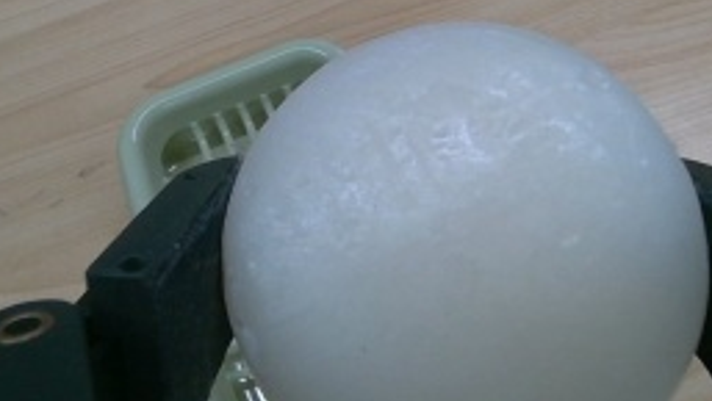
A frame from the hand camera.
Of the two, point (475, 391) and point (150, 192), the farther is point (150, 192).
The pale green slotted dish near (206, 125) is more remote from the camera than the smooth white ball near (461, 255) by 0.143 m.
The camera sees point (364, 277) at a depth of 0.070 m.
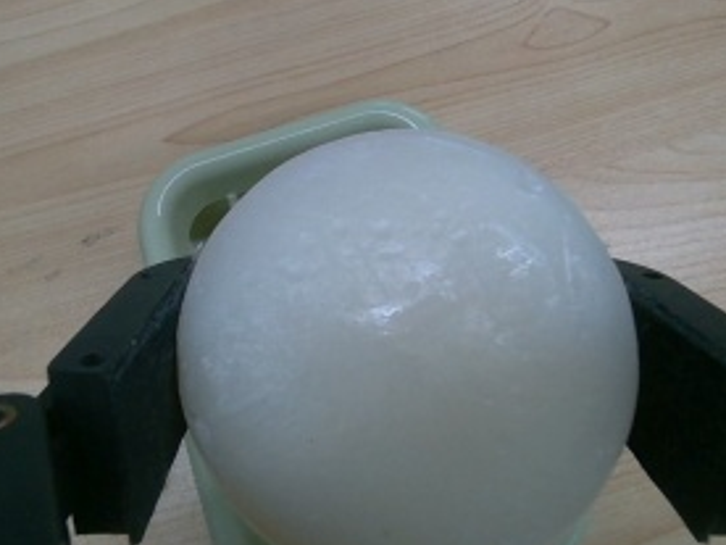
Of the two, the white ball near (403, 351) and the pale green holder near (230, 167), the farther is the pale green holder.
Point (217, 138) is more remote from the camera than point (558, 209) by 0.106 m.
The camera sees point (606, 119) at a depth of 0.190 m.
